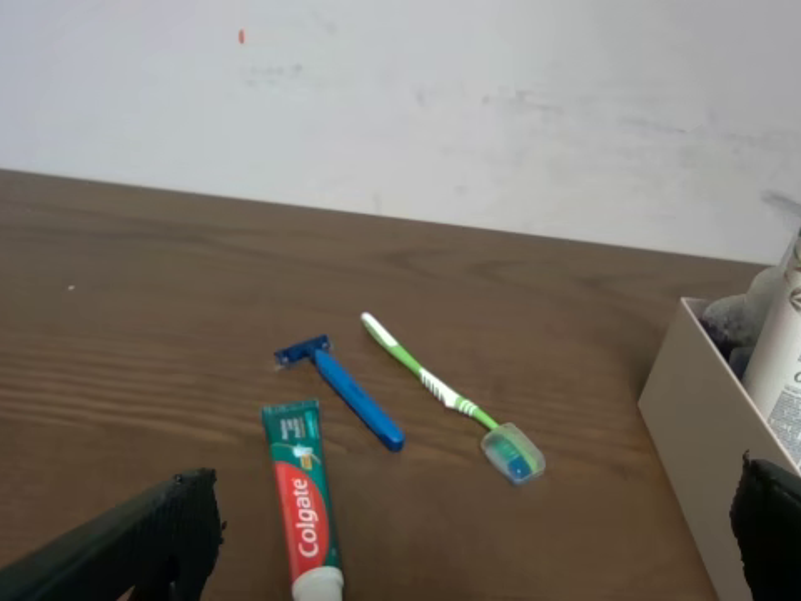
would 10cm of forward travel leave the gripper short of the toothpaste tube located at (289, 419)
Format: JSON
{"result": true}

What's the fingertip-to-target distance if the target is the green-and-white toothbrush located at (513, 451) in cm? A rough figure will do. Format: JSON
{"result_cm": 23}

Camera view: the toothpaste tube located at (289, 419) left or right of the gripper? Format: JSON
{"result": "left"}

